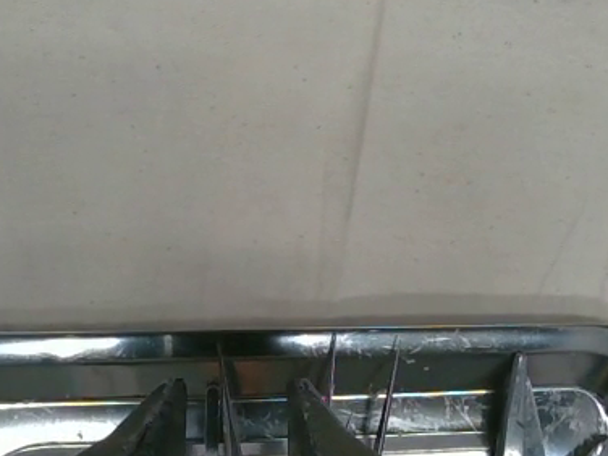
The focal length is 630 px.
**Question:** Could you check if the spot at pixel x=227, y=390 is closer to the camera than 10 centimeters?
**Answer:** no

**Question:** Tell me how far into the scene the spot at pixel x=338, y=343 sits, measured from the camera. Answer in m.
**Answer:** roughly 0.169 meters

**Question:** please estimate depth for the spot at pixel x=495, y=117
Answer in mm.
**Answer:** roughly 174 millimeters

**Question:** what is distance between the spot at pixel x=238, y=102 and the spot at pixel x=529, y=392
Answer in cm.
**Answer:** roughly 11.4 centimeters

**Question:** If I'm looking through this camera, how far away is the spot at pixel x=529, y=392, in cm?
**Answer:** roughly 17.8 centimeters

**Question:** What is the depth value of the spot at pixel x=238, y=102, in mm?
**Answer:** roughly 164 millimeters

